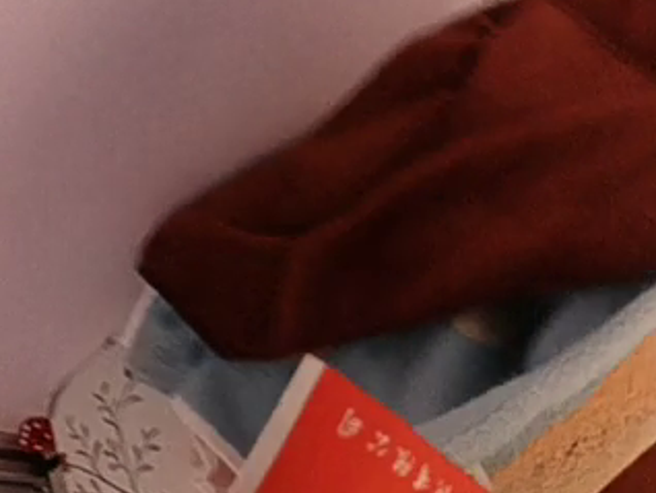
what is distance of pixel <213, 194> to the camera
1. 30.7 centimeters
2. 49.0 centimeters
1
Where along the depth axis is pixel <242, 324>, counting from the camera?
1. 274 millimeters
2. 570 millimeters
1
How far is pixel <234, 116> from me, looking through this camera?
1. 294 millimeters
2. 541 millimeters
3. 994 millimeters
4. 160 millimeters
1
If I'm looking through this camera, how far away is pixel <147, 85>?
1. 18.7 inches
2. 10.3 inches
2
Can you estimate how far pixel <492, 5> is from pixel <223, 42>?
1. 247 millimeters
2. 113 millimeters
2
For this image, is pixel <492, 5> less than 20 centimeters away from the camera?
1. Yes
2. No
2
